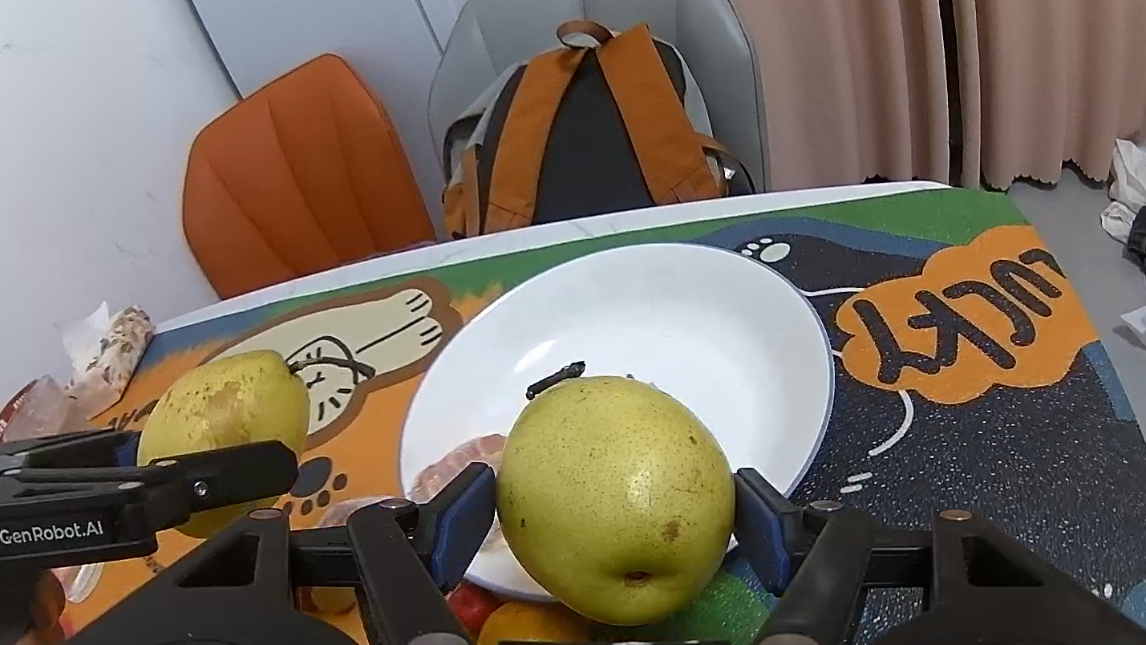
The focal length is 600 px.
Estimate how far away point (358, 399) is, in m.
0.384
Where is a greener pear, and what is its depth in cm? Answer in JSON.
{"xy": [618, 497], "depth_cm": 11.6}
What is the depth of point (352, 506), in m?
0.285
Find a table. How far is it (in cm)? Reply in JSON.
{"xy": [999, 461], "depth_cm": 21.9}
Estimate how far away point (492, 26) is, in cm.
76.2
